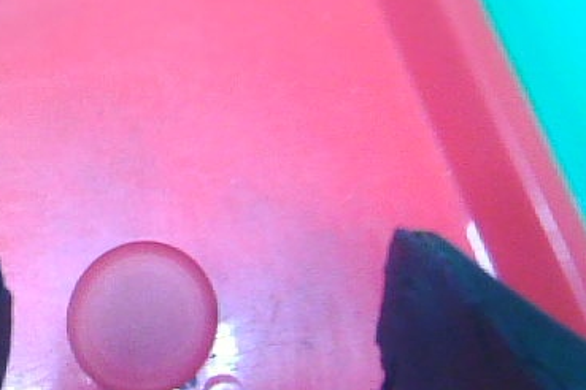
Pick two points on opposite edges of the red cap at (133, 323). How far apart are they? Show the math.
Actual size ≈ 3.7 cm
Endpoints: (72, 349), (213, 291)
Size in the image = √((213 − 72)² + (349 − 291)²) = 152 px
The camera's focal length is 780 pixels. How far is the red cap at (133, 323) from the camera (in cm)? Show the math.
Depth = focal length × actual size / size in the image = 780 × 3.7 / 152 = 19.0 cm
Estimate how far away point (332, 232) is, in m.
0.281
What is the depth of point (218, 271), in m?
0.271
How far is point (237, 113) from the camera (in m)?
0.293
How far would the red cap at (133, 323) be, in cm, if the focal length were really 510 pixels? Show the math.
Depth = focal length × actual size / size in the image = 510 × 3.7 / 152 = 12.4 cm
